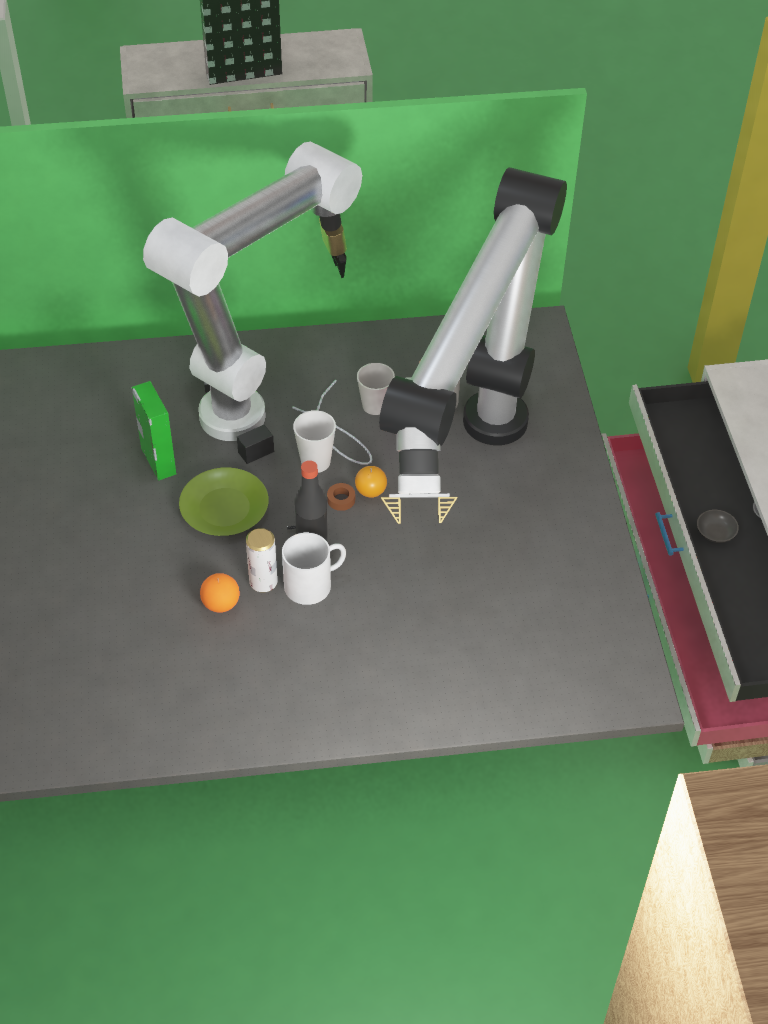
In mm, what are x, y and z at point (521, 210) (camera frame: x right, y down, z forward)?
(252, -552, 2910)

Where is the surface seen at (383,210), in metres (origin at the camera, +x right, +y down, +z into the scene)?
(-0.001, -0.632, 3.332)

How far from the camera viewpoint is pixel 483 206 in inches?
132.19

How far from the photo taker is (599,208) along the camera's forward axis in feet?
15.654

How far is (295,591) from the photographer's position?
2.955 metres

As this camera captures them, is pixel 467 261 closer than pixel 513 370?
No

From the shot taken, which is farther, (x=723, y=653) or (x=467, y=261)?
(x=467, y=261)

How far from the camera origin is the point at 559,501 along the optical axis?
314.7 cm

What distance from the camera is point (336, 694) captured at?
285.2 centimetres

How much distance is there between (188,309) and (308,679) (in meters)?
0.717

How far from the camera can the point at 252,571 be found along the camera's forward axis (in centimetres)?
295.0

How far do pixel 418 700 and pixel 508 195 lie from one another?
936 millimetres

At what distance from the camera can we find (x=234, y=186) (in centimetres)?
323.5

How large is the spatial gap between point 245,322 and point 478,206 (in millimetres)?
580

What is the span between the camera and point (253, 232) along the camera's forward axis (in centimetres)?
292.1

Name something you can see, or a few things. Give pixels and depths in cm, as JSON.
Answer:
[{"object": "plate", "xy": [223, 501], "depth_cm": 313.1}, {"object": "block", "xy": [255, 444], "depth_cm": 317.1}]

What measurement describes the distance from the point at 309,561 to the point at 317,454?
0.239 meters

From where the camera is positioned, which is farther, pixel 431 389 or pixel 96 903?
pixel 96 903
